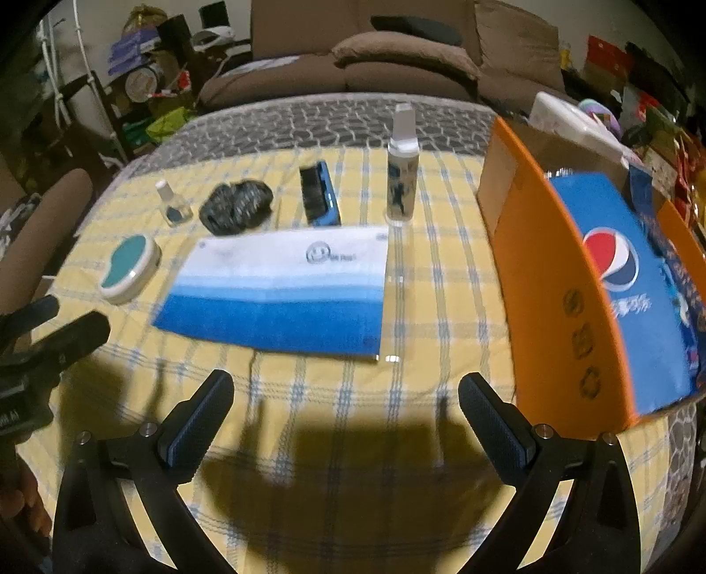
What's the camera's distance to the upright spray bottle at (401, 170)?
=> about 17.8 centimeters
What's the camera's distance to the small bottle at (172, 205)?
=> about 22.8 centimeters
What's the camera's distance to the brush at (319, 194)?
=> about 21.8 centimeters
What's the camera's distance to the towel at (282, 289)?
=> about 17.7 centimeters
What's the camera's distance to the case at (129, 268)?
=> about 18.8 centimeters
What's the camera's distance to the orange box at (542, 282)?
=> about 12.2 centimeters
